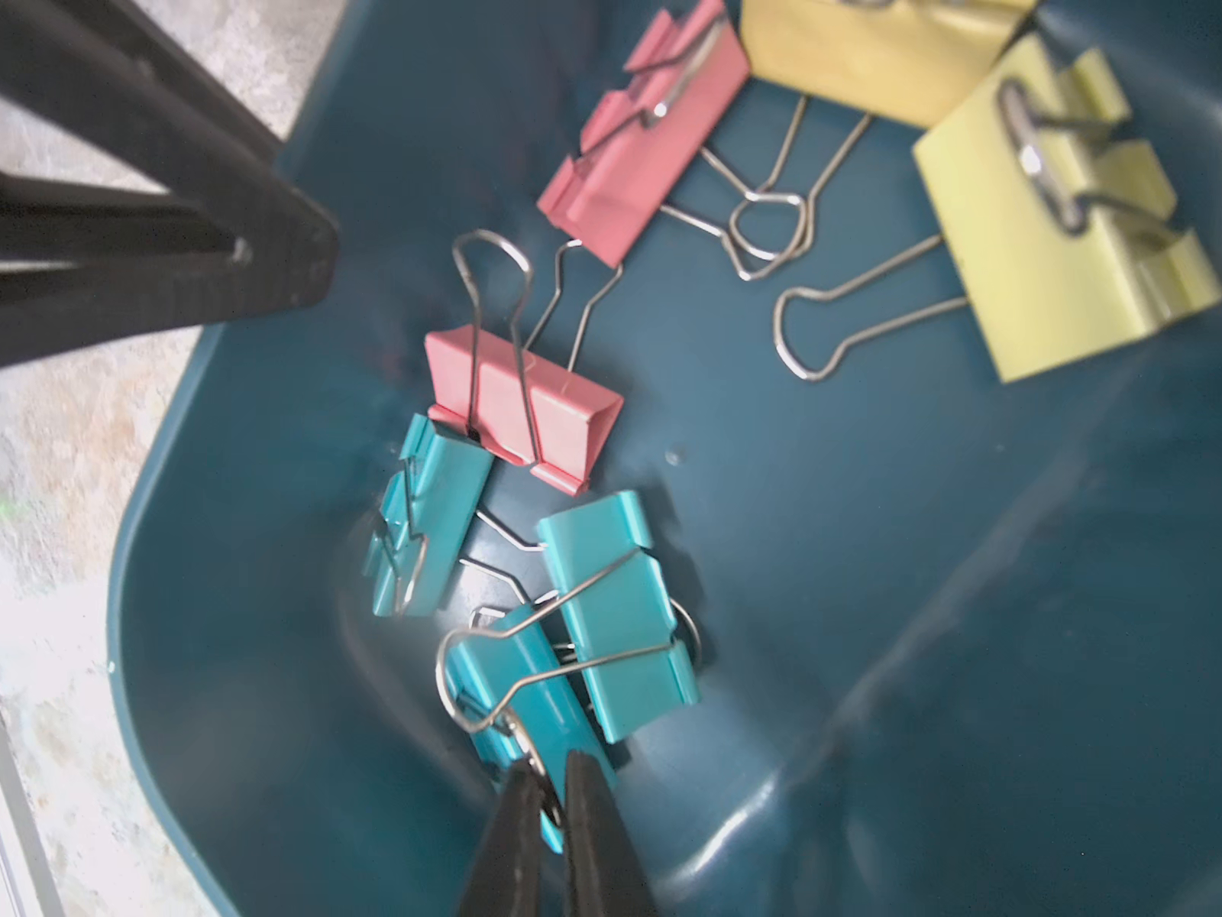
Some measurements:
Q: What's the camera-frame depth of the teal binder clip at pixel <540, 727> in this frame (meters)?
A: 0.129
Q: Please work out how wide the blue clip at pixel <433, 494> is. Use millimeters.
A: 27
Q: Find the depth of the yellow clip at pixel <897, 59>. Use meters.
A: 0.100
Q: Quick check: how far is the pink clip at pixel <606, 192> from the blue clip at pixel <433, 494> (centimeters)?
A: 8.2
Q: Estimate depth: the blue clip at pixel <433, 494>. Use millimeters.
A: 139
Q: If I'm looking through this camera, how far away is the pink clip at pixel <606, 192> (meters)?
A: 0.120
